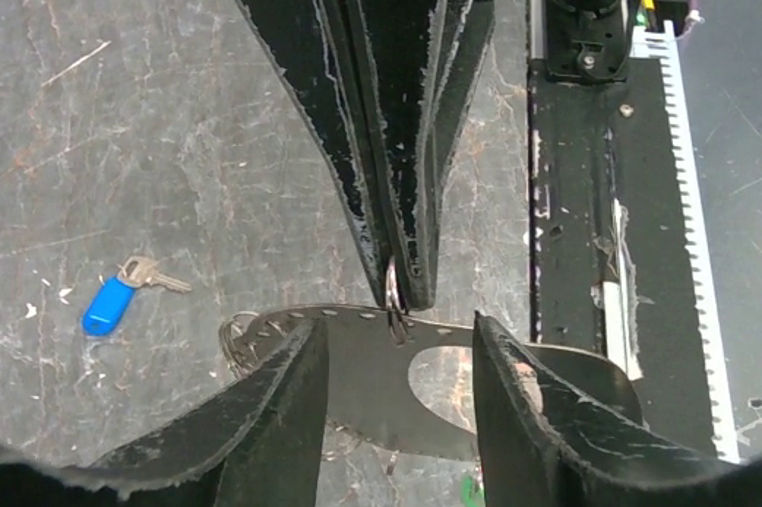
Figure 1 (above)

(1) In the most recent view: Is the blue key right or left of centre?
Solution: left
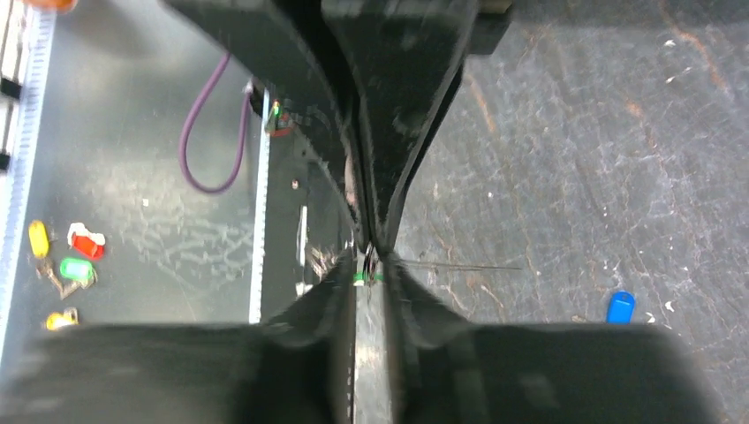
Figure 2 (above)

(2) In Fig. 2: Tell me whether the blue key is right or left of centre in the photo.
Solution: right
